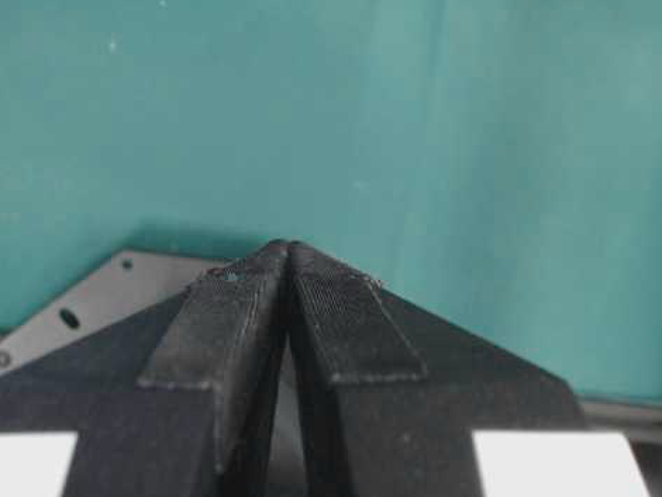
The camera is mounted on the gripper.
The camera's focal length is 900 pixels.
Q: How far away does the point at column 88, row 106 sit from the point where this was shot? (in centimeters) No need to be exact.
A: 43
Q: Give me the range from the camera to the point at column 20, row 279. (in centimeters) No need to be exact.
A: 45
Q: How far does the point at column 555, row 209 sit from the point at column 88, row 106? (in centimeters) No need to be exact.
A: 25
Q: What's the camera depth reading for the point at column 555, row 209? (in centimeters) No need to be exact.
A: 48
Q: what depth is the point at column 437, row 168 at
(in centimeters) No need to be exact.
A: 47
Q: I need the actual distance from the point at column 20, row 279 to the point at column 157, row 187, not the on-screen one. (in centimeters) No need to be exact.
A: 8
Q: What distance is the point at column 40, row 128 from the camera at? (in centimeters) No need to be exact.
A: 43
